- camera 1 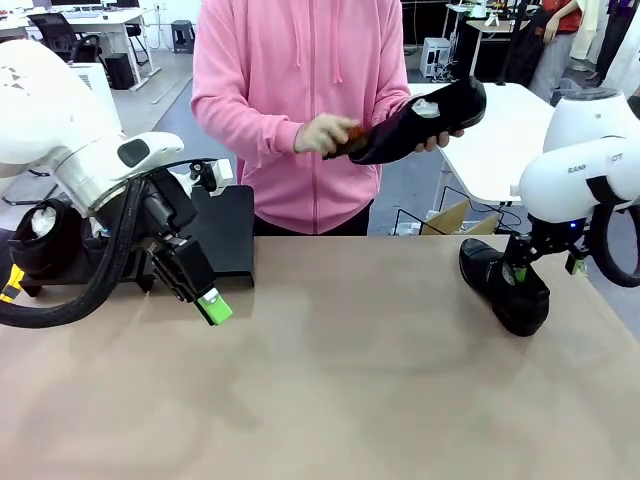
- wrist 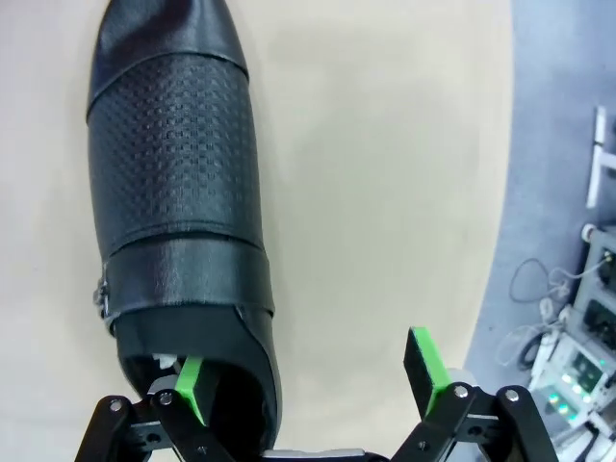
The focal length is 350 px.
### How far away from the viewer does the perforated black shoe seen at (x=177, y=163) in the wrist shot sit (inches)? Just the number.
4.7

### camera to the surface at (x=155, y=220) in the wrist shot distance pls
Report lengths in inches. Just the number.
4.5

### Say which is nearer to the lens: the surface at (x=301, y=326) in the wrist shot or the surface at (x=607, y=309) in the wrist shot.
surface at (x=301, y=326) in the wrist shot

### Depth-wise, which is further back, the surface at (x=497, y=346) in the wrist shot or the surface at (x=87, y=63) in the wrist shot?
surface at (x=497, y=346) in the wrist shot

